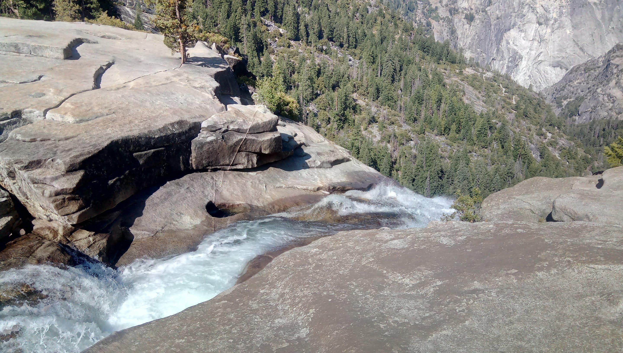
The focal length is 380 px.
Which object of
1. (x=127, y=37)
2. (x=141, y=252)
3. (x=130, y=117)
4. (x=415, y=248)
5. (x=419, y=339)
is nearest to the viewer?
(x=419, y=339)

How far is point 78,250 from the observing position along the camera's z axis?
1341 cm

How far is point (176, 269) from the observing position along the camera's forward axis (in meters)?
13.5

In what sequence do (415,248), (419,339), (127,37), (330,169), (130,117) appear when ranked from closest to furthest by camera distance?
(419,339) → (415,248) → (130,117) → (330,169) → (127,37)

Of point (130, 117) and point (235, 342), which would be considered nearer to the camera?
point (235, 342)

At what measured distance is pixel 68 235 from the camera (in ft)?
44.5

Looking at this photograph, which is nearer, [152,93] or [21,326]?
[21,326]

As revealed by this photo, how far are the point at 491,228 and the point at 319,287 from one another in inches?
185

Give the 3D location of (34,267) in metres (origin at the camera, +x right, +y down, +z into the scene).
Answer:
(-8.49, 2.78, 11.67)

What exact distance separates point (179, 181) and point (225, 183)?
2.29 m

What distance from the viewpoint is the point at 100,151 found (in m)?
14.2

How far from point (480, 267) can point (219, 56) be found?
27514 millimetres

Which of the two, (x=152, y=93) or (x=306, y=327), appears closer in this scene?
(x=306, y=327)

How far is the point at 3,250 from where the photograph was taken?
1230 cm

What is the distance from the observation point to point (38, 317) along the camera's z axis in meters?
10.0

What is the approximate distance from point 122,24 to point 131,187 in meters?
29.3

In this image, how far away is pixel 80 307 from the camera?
11.2 metres

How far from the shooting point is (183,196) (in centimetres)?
1752

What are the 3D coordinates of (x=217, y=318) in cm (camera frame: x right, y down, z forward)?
(-203, 307, 823)

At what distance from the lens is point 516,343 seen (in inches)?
228

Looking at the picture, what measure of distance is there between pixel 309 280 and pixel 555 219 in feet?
30.5

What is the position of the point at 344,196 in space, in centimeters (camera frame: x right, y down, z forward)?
(184, 110, 2119)

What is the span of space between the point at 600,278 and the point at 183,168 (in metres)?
16.6
